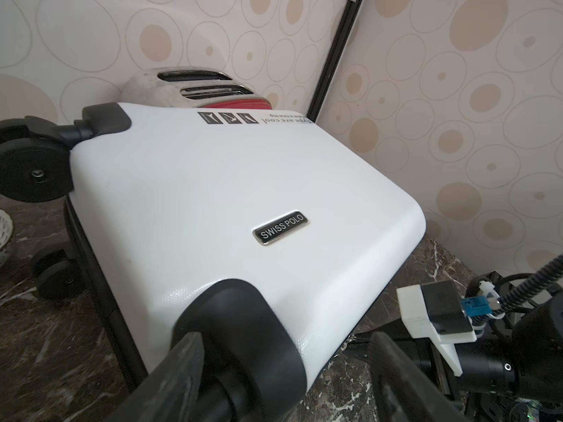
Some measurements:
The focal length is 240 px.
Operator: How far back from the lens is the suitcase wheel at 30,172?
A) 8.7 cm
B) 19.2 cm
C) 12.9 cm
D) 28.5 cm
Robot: B
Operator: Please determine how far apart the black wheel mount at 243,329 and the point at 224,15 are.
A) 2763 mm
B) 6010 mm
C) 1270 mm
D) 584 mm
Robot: D
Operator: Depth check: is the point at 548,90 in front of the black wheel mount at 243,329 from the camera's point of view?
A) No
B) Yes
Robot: A
